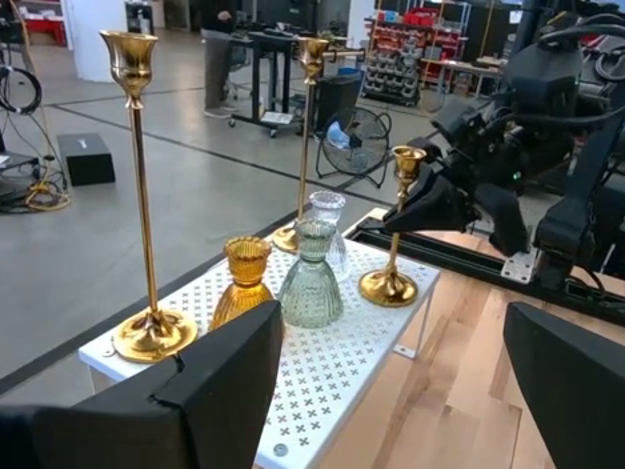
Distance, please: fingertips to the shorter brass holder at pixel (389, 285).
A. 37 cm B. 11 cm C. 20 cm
A.
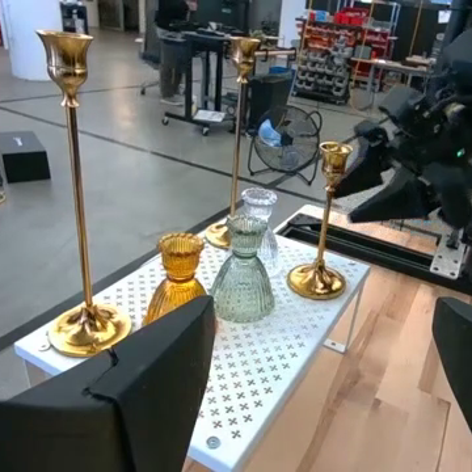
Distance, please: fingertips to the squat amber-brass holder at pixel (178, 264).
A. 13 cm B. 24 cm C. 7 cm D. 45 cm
B.
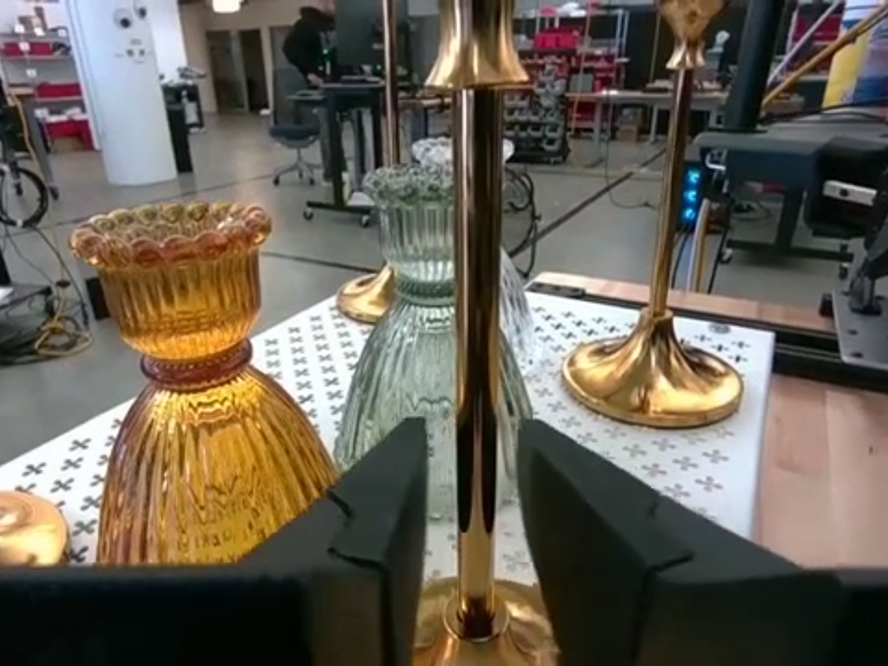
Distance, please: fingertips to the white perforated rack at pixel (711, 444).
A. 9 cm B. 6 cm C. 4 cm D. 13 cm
D.
